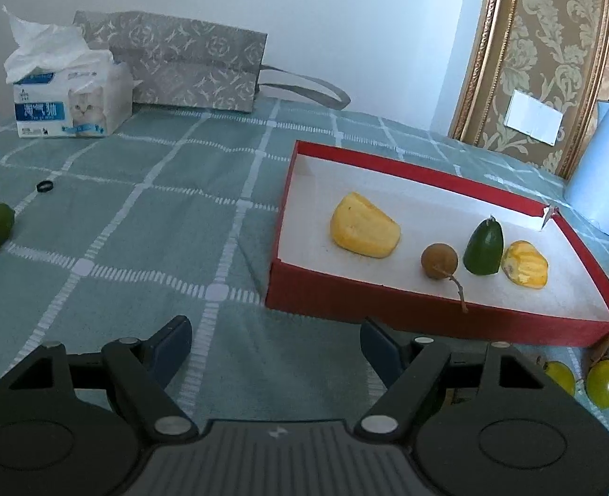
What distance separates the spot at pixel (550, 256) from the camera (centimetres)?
32.0

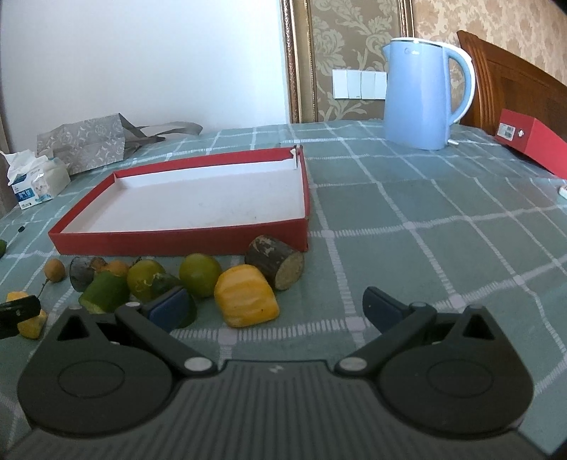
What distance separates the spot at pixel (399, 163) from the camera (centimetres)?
40.2

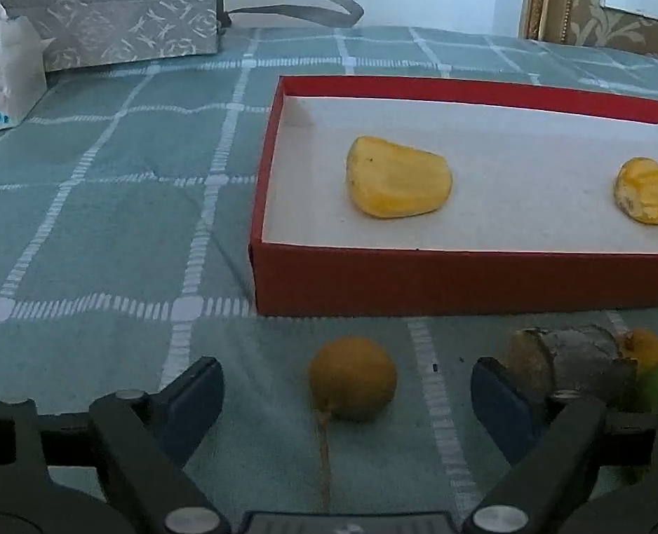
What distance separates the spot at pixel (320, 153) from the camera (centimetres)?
30.5

